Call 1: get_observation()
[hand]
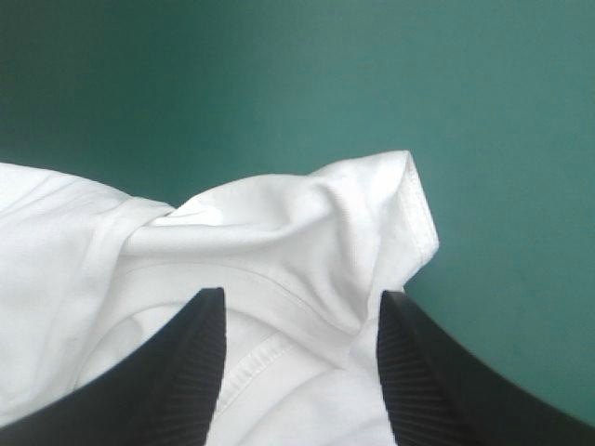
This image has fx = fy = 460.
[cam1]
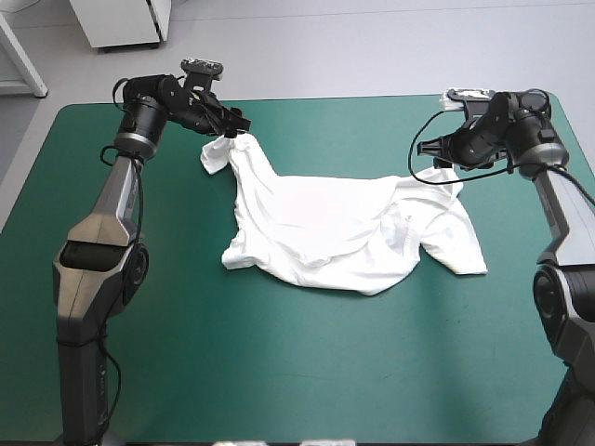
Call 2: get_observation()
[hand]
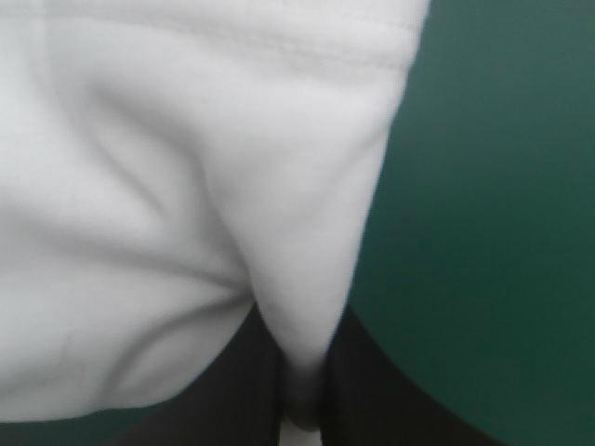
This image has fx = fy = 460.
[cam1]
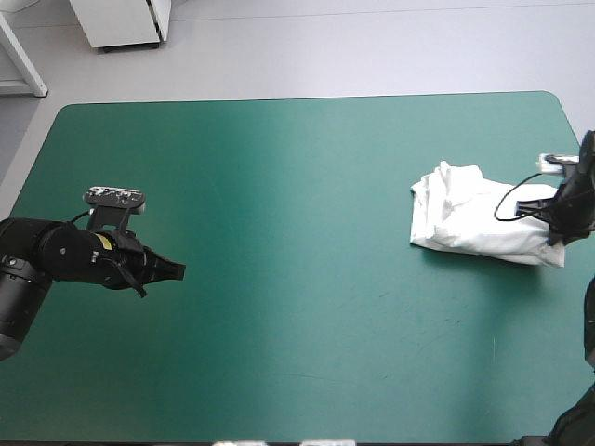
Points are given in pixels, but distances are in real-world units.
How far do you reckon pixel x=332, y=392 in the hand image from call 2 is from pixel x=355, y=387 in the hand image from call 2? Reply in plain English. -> Around 7mm, point to point.
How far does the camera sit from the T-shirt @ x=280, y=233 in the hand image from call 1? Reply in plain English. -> About 210mm from the camera.
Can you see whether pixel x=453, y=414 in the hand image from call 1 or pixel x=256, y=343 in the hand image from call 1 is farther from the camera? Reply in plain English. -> It's pixel x=256, y=343 in the hand image from call 1.
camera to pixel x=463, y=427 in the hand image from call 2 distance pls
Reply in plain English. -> Estimated at 64mm.
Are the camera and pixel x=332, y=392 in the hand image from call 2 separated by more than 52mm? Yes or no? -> Yes
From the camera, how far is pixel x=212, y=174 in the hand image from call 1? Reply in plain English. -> Estimated at 240mm.
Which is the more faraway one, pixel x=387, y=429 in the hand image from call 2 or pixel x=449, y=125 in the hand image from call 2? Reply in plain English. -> Farther: pixel x=449, y=125 in the hand image from call 2
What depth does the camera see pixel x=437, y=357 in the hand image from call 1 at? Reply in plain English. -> Close to 86mm.
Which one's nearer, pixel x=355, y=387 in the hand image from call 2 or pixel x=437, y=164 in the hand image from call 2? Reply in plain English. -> Pixel x=355, y=387 in the hand image from call 2 is closest.
